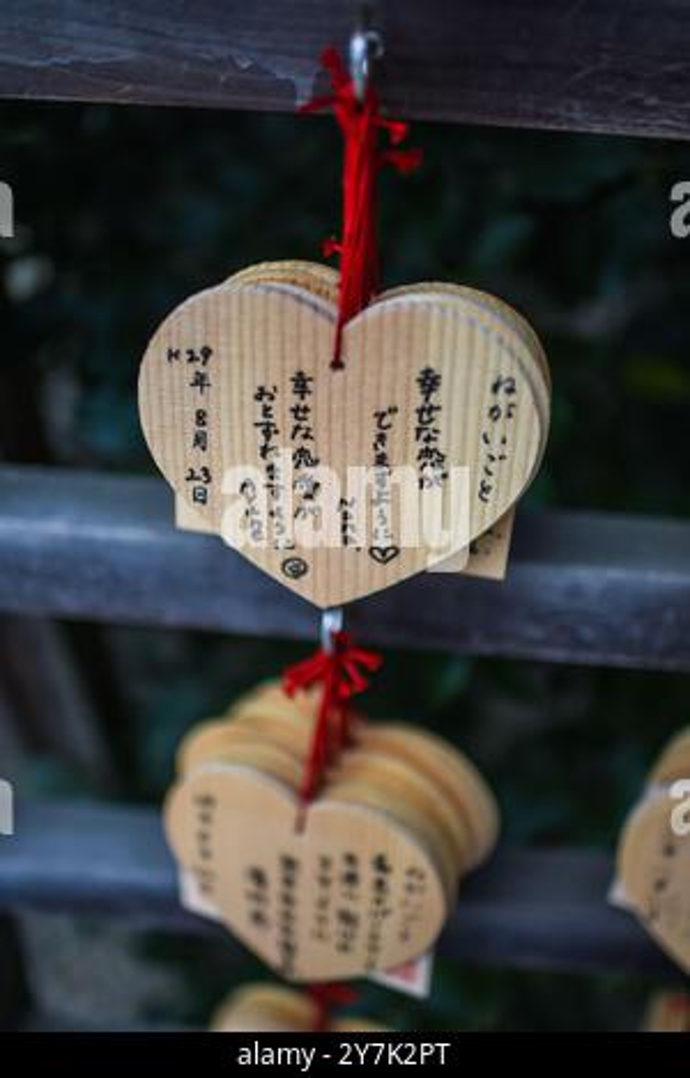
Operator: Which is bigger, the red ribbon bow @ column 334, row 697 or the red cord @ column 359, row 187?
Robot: The red cord
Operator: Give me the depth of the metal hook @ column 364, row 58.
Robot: 419 mm
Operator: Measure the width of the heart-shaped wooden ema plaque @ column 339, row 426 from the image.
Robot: 96 mm
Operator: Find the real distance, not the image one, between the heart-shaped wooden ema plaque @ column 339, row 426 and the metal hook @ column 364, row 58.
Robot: 86 mm
